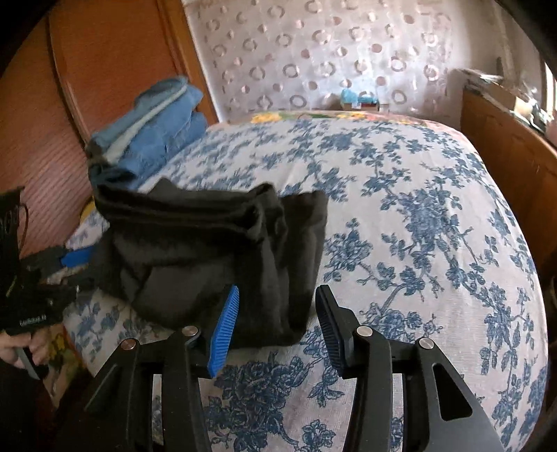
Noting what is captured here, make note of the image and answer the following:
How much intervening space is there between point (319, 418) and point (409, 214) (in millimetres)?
176

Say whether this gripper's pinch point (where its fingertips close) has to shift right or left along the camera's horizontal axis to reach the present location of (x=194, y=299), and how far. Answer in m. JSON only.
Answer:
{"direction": "left", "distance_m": 0.057}

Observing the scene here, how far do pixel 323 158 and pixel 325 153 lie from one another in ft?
0.038

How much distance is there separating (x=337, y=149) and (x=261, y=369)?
0.888ft

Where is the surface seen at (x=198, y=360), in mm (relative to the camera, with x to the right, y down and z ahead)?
(-26, 41, 66)

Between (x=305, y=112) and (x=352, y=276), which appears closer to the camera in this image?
(x=352, y=276)

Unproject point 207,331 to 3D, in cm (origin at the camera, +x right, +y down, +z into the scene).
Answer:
(-2.6, 3.5, 7.9)

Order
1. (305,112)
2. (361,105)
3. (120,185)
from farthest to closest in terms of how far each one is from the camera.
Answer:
(361,105), (305,112), (120,185)

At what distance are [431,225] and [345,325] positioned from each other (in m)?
0.143

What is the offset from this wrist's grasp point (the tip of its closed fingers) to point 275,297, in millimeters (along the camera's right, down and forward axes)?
(-1, -3, 5)

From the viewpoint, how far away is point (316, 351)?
12.0cm

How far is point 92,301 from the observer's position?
0.182m

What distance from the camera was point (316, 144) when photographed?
0.293 meters

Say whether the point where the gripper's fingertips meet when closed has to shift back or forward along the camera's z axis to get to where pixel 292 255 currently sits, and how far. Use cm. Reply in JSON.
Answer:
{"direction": "forward", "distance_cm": 2.8}

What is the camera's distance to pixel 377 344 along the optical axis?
0.222ft

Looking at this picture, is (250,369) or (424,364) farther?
(250,369)

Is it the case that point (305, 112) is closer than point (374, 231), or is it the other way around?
point (374, 231)

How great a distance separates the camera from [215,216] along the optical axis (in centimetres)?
16.3

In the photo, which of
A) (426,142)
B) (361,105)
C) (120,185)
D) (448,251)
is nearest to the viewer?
(448,251)

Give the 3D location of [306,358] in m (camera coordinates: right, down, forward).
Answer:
(0.019, 0.069, 0.118)

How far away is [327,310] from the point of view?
3.71 inches

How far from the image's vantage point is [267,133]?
362 millimetres

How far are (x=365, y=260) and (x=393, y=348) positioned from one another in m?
0.090

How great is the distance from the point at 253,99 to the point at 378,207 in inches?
83.16

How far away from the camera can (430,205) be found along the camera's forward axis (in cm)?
17.4

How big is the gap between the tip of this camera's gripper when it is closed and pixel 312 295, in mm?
25

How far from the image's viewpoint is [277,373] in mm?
116
